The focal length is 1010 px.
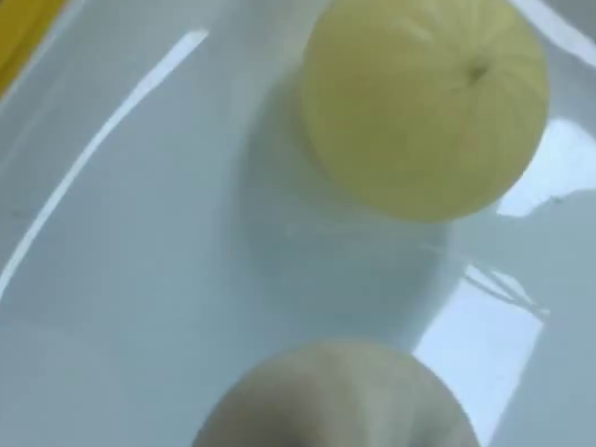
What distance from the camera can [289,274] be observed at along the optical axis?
21.4cm

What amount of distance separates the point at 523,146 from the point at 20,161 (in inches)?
3.86

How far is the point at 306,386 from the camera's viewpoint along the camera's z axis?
110mm

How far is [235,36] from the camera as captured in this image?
0.699 feet

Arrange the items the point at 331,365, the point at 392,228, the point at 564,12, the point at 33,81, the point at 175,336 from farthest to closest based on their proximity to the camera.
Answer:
the point at 564,12, the point at 392,228, the point at 175,336, the point at 33,81, the point at 331,365

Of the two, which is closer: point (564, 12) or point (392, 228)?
point (392, 228)

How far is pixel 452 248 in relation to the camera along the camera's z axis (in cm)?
23.6

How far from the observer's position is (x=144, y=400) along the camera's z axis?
19.4cm

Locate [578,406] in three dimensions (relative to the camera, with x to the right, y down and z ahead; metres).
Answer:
(0.071, 0.046, 0.252)

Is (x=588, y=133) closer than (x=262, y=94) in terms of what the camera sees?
No

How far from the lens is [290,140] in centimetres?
21.7

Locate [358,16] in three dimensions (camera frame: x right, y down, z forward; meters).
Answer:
(0.012, -0.040, 0.201)

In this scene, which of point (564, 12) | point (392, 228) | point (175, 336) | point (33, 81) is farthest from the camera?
point (564, 12)

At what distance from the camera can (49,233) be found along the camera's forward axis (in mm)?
187

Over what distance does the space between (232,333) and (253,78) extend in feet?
0.175

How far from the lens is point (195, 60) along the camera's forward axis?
20.7 cm

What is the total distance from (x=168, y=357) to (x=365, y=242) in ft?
0.174

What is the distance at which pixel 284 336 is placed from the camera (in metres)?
0.212

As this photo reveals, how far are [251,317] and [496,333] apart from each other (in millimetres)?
66

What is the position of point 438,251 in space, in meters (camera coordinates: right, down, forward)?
(0.033, 0.006, 0.234)

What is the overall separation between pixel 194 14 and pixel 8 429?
0.089 meters

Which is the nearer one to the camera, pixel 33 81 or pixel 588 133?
pixel 33 81

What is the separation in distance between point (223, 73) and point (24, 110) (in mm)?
48
